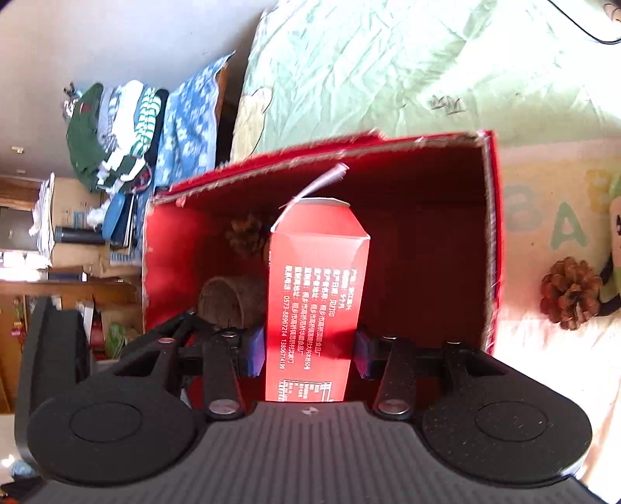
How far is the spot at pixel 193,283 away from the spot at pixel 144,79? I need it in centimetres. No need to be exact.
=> The actual distance between the spot at pixel 193,283 and the spot at pixel 144,79 is close to 66 cm.
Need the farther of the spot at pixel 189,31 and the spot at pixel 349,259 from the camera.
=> In terms of distance to the camera, between the spot at pixel 189,31 and the spot at pixel 349,259 the larger belongs to the spot at pixel 189,31.
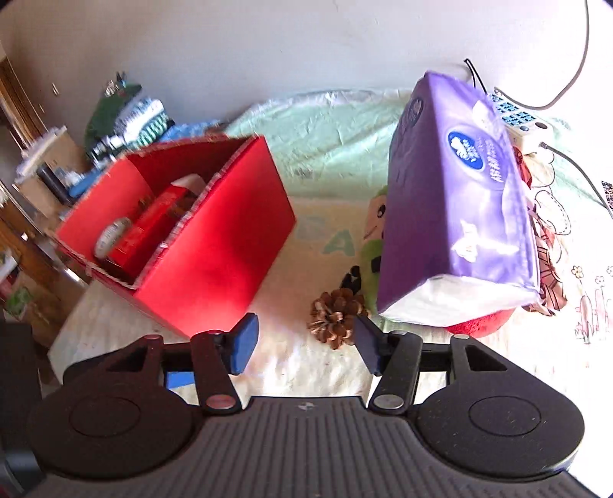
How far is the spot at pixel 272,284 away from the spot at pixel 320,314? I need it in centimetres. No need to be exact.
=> The actual distance between the spot at pixel 272,284 and the spot at pixel 320,314 is close to 8 cm.
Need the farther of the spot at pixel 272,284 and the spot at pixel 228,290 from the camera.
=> In terms of distance to the camera, between the spot at pixel 272,284 and the spot at pixel 228,290 the larger belongs to the spot at pixel 272,284.
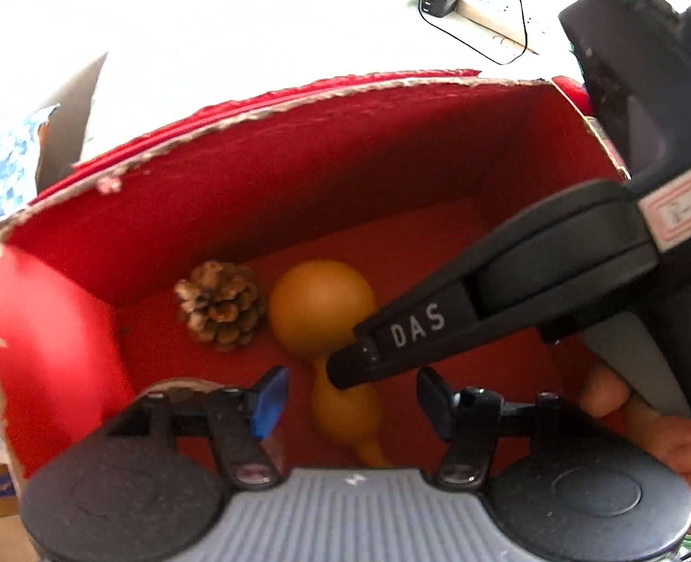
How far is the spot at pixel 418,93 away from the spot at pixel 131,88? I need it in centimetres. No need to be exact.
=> The actual distance between the spot at pixel 418,93 and the spot at pixel 131,88 is close to 33 cm.
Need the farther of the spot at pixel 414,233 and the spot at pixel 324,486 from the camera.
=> In terms of distance to the camera, between the spot at pixel 414,233 and the spot at pixel 324,486 the larger belongs to the spot at pixel 414,233.
